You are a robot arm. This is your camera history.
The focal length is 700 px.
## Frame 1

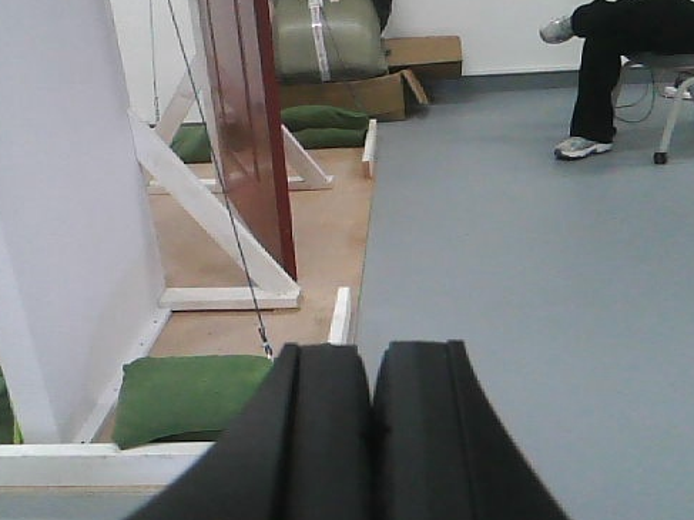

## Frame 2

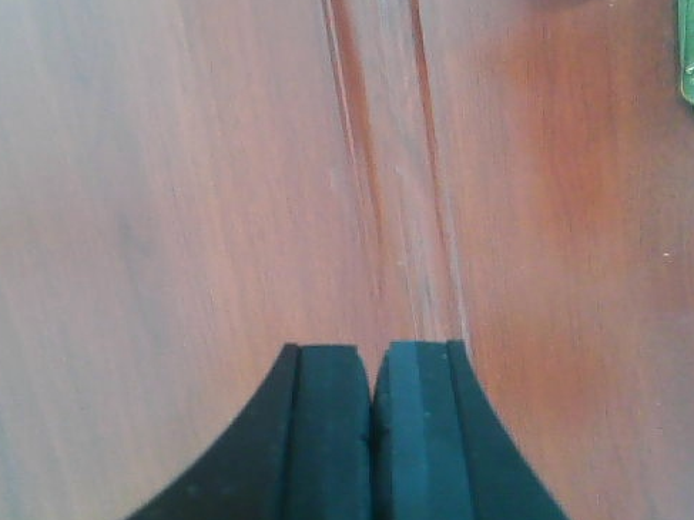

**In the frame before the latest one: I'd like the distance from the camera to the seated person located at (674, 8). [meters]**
The range from the camera to the seated person located at (674, 8) is 2.54 meters.

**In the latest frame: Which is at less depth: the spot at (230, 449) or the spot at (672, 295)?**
Looking at the spot at (230, 449) and the spot at (672, 295), what sits nearer the lens is the spot at (230, 449).

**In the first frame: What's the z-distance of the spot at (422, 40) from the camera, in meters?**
The estimated depth of the spot at (422, 40) from the camera is 3.87 meters.

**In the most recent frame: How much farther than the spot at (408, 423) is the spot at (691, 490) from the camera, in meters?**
The spot at (691, 490) is more remote from the camera than the spot at (408, 423) by 0.42 meters.

